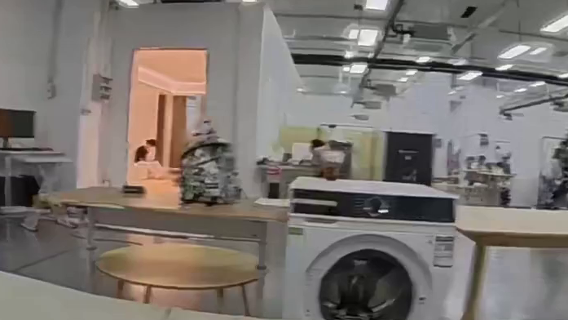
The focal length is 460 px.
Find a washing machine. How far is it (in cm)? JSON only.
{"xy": [367, 253], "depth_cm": 156.4}
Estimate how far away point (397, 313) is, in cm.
157.4
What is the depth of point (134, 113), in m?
7.04
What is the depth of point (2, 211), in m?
5.07
